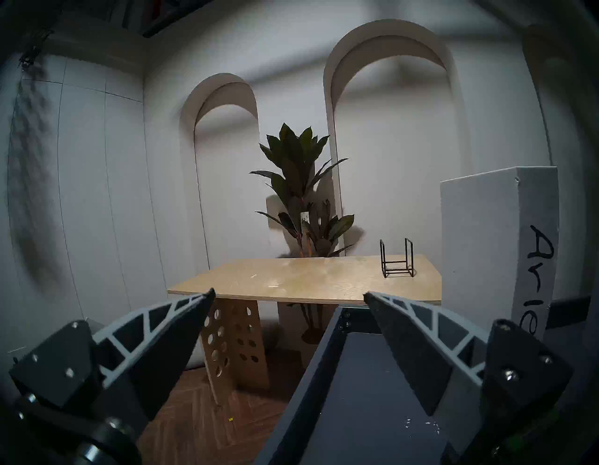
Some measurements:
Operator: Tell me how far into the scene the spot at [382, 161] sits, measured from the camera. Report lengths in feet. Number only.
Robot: 4.8
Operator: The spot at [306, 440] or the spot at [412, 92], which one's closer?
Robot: spot at [306, 440]
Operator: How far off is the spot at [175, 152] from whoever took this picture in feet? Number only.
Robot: 6.1
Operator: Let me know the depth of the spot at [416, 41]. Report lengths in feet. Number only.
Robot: 4.2
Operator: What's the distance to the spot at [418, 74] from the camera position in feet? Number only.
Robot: 4.3
